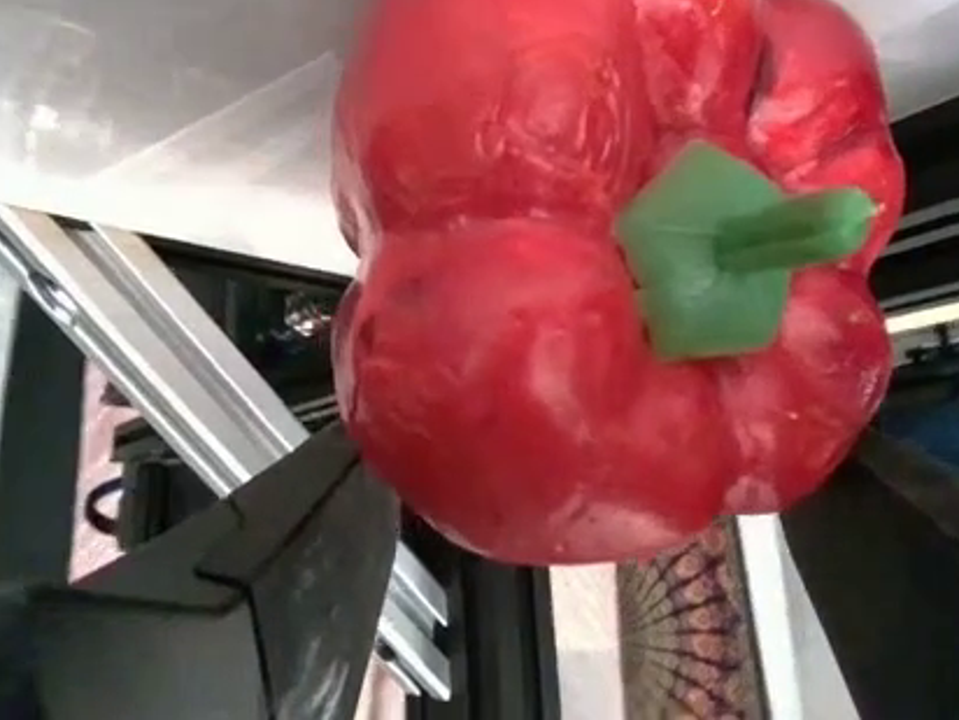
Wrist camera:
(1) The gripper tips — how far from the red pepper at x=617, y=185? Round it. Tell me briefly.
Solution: The Euclidean distance from the gripper fingertips to the red pepper at x=617, y=185 is 5 cm.
